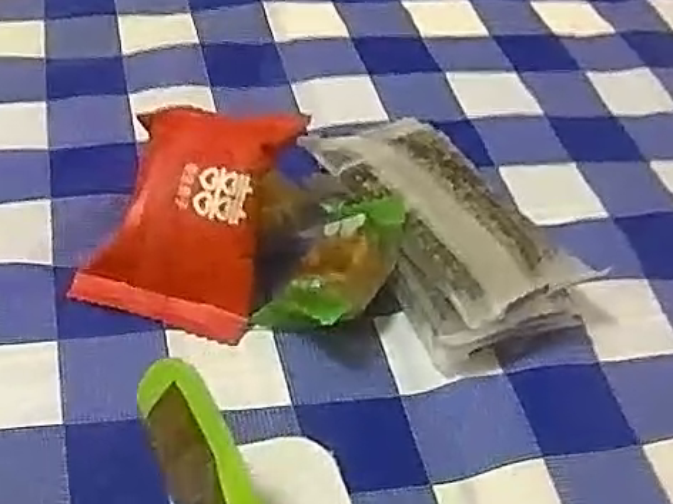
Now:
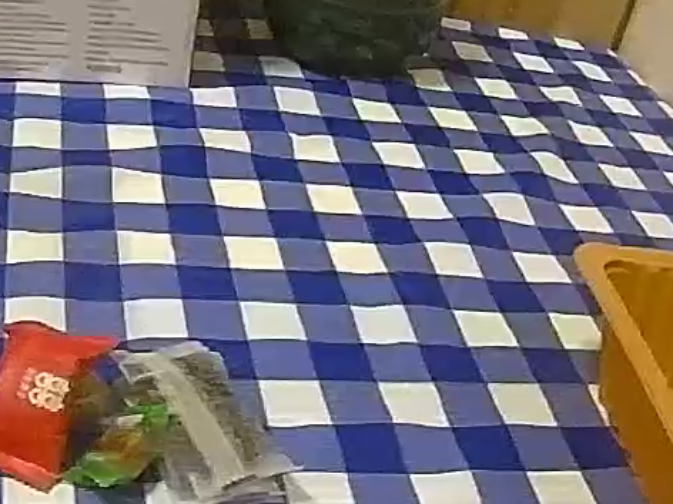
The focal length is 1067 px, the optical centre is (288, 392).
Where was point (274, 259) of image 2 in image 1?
[473, 23]
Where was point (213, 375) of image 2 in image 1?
[448, 157]
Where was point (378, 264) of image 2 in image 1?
[601, 23]
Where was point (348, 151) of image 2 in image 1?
out of view
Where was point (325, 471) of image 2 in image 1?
[621, 280]
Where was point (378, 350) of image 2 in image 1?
[635, 123]
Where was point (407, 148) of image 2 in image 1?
out of view
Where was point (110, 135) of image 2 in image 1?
out of view
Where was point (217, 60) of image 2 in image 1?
out of view
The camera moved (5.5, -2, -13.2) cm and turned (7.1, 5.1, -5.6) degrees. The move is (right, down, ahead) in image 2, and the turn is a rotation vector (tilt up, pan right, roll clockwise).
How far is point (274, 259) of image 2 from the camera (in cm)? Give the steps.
Match in image 1: (473, 23)
Lens distortion: too large to triangulate
Depth ≈ 54.5 cm
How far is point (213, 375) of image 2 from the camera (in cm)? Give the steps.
Match in image 1: (448, 157)
Lens distortion: too large to triangulate
Depth ≈ 43.9 cm
